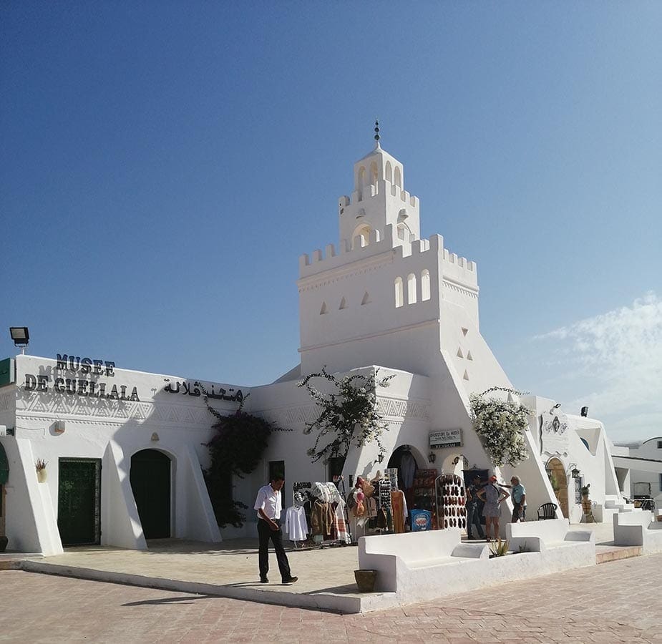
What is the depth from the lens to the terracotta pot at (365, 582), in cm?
903.1
